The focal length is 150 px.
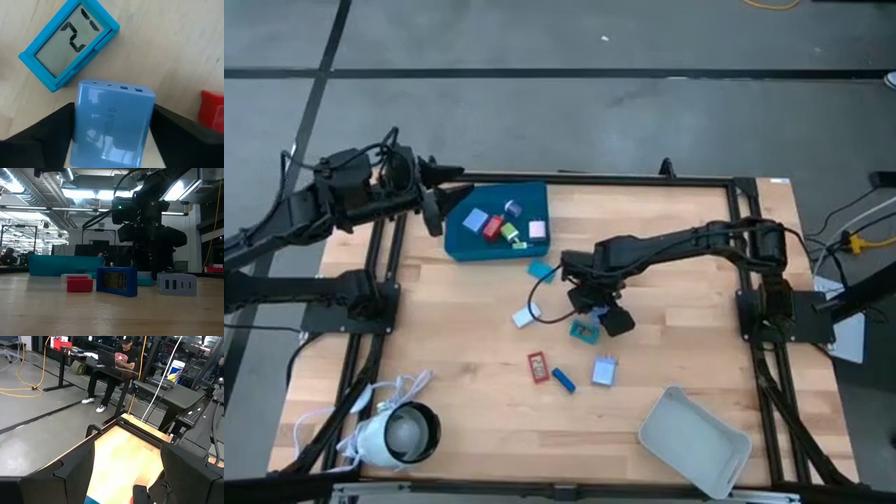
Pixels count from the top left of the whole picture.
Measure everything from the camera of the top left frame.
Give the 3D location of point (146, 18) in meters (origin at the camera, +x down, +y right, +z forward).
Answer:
(-0.043, 0.023, 0.103)

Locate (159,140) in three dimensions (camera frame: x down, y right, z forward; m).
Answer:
(0.033, 0.028, 0.092)

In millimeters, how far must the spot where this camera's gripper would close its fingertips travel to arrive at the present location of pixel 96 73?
28

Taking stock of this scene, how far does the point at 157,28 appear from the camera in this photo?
0.103 m

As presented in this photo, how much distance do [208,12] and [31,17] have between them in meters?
0.121

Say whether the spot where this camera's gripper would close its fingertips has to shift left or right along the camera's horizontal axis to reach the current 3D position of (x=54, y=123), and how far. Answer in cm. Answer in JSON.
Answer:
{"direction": "left", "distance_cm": 2.8}

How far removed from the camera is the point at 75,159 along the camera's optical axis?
8.8 centimetres

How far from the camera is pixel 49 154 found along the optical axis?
0.062 meters

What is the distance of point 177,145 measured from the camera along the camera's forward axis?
0.245ft

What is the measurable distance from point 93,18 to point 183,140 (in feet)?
0.265

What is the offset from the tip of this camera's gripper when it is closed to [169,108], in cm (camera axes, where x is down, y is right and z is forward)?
(-0.1, 4.0, 0.2)

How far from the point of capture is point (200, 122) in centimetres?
10.9

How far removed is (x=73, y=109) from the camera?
0.096 m

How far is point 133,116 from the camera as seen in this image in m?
0.083

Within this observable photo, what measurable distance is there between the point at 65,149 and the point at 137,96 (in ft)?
0.162

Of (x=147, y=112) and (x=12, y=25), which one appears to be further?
(x=12, y=25)

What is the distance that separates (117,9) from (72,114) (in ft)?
0.247

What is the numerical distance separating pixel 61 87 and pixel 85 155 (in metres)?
0.046

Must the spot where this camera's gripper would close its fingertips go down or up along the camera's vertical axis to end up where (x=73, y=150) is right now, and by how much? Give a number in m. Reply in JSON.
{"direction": "down", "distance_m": 0.022}

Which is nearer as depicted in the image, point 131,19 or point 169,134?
point 169,134

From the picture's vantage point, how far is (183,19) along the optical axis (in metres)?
0.102

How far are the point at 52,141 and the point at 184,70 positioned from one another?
93 millimetres

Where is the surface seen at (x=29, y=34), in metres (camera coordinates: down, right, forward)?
(-0.037, -0.062, 0.108)

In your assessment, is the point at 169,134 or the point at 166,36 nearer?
the point at 169,134

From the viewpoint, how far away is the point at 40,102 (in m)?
0.117
